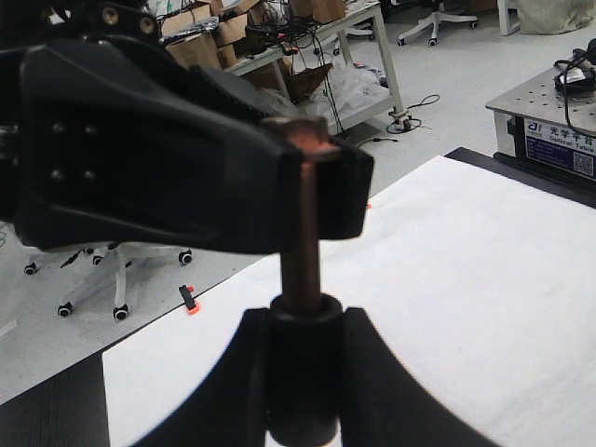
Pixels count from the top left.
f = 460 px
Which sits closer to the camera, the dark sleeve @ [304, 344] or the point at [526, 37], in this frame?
The dark sleeve @ [304, 344] is the nearer one.
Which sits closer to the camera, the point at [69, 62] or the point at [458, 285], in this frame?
The point at [69, 62] is the nearer one.
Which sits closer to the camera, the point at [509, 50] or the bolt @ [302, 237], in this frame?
The bolt @ [302, 237] is the nearer one.
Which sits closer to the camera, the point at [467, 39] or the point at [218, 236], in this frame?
The point at [218, 236] is the nearer one.
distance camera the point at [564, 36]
The camera is 101.4 inches from the point at [564, 36].
